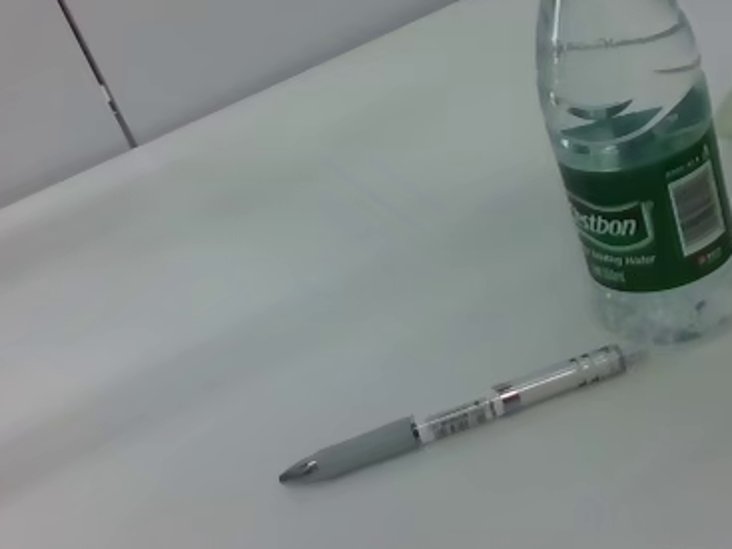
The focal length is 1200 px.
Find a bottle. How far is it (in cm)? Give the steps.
Pixel: (631, 126)
Edges: (544, 124), (707, 83)
Size in the image = sqrt((707 - 544)**2 + (124 - 83)**2) = 168 px
True size ~ 5.9 cm
Distance from the camera = focal length * true size / size in the image = 1200 * 5.9 / 168 = 42.1 cm
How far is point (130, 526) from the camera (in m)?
0.471
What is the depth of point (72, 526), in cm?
48.1
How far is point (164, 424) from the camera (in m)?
0.526
